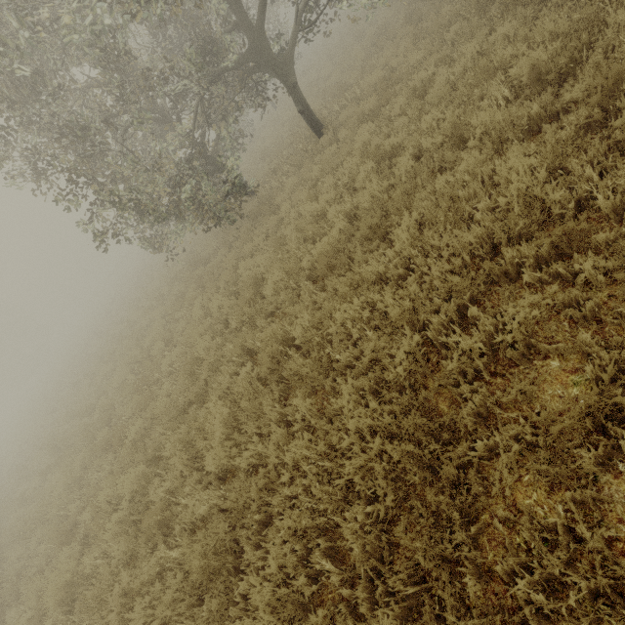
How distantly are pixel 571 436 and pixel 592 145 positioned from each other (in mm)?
3011

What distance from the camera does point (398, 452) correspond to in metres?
2.71

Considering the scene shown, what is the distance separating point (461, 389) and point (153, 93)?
13.4 m

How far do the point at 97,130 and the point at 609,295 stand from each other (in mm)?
11434

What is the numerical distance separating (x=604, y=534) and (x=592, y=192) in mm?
3234

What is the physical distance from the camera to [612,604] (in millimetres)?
1926

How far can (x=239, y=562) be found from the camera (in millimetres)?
3855

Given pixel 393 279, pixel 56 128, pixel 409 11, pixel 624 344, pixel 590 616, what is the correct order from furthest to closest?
1. pixel 409 11
2. pixel 56 128
3. pixel 393 279
4. pixel 624 344
5. pixel 590 616

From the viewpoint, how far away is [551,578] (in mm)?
2104

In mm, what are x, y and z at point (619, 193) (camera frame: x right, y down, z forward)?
(2918, -1127, 2969)

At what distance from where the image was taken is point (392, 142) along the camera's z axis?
22.0ft

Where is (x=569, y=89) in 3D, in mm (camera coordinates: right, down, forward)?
(3205, -2780, 3893)

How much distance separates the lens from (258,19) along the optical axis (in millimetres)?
8617

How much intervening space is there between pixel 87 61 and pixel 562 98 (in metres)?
11.1

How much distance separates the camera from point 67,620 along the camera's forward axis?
5.47 m

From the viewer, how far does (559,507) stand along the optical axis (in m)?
2.31

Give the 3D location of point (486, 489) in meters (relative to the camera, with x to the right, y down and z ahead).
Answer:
(1.49, 1.51, 2.67)

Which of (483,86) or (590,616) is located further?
(483,86)

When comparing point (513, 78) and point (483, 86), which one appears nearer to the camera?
point (513, 78)

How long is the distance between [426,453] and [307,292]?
3575mm

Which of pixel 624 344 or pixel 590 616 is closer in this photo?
pixel 590 616

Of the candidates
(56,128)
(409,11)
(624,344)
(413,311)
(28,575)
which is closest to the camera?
(624,344)
